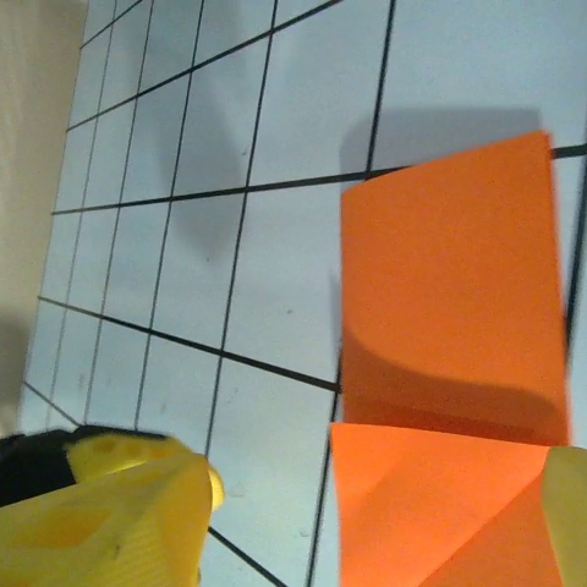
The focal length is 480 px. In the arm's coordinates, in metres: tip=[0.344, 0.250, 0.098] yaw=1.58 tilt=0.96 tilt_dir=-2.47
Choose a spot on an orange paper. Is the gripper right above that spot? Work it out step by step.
Orange paper: pixel (454, 341)
Spot straight below the gripper: (549, 449)
Gap right in the image ≈ -0.032 m
Gap up in the image ≈ 0.038 m
Image right, in the arm's axes = (cos(yaw), sin(yaw)) = (cos(1.58), sin(1.58)) = (-0.009, 1.000)
Image up, in the arm's axes = (-sin(yaw), cos(yaw)) = (-1.000, -0.009)
Move = gap right * image right + gap up * image up = -0.032 * (-0.009, 1.000) + 0.038 * (-1.000, -0.009) = (-0.038, -0.032) m
Target = tip + move = (0.344, 0.250) + (-0.038, -0.032) = (0.306, 0.218) m
Distance to move = sqrt((-0.038)^2 + (-0.032)^2) = 0.050 m
Lined up (within 0.02 m)? 0.050 >= 0.02, so no
